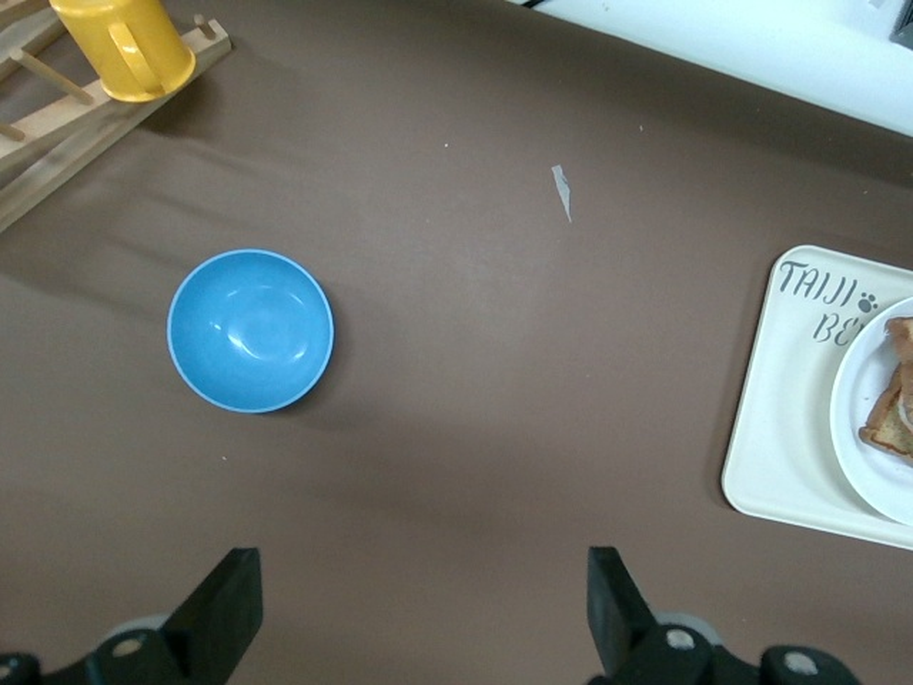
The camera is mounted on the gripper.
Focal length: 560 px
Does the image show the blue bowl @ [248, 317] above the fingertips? Yes.
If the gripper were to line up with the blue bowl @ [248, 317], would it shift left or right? Pretty sure it's left.
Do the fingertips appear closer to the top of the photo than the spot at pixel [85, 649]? Yes.
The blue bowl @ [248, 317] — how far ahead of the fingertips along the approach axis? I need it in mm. About 339 millimetres.
